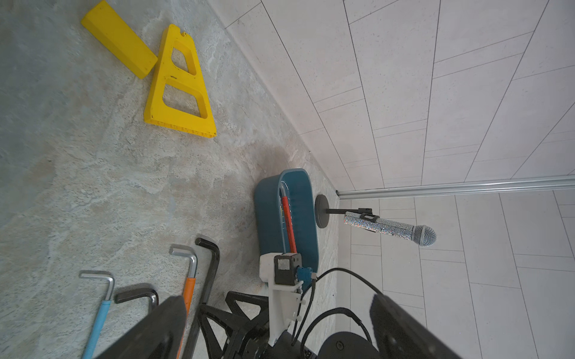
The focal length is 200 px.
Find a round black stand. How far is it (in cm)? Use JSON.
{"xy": [322, 205], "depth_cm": 68.3}
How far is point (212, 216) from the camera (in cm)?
30.4
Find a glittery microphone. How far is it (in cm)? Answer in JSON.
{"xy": [418, 233], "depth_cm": 49.6}
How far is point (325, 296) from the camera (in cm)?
69.8
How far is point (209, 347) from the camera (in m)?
0.240
